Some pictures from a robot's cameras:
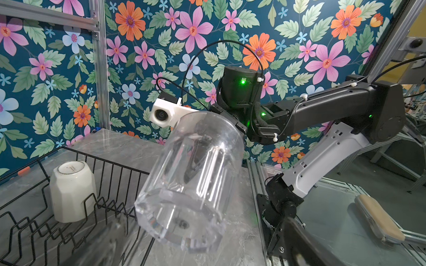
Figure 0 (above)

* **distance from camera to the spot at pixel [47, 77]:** 470 mm
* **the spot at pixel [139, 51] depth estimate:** 636 mm
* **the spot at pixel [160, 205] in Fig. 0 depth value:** 102 mm
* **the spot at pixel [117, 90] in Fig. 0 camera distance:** 706 mm
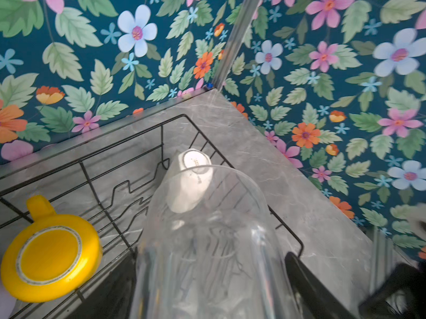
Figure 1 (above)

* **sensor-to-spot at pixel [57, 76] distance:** 301 mm
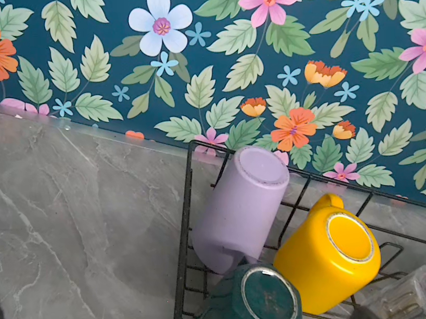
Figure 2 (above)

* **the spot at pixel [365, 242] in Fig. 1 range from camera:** 539 mm
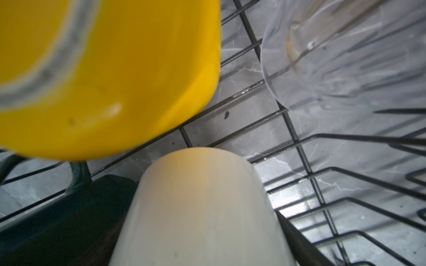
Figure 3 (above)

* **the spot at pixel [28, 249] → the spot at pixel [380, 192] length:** 239 mm
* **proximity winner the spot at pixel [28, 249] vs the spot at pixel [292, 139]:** the spot at pixel [28, 249]
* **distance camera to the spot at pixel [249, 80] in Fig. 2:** 534 mm
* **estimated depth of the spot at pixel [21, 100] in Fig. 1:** 285 mm
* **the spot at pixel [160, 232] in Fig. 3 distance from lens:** 53 mm
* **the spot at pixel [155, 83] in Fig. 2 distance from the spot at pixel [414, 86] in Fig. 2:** 394 mm
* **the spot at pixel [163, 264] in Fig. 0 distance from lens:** 342 mm
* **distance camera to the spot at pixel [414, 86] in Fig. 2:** 554 mm
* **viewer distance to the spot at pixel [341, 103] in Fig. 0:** 327 mm
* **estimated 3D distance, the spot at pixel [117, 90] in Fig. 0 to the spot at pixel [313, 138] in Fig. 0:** 905 mm
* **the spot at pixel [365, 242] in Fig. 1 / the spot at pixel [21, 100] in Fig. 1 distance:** 874 mm
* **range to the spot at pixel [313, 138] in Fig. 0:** 733 mm
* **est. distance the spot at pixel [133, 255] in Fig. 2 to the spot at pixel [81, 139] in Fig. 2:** 198 mm
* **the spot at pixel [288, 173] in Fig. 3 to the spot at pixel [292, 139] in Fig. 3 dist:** 30 mm
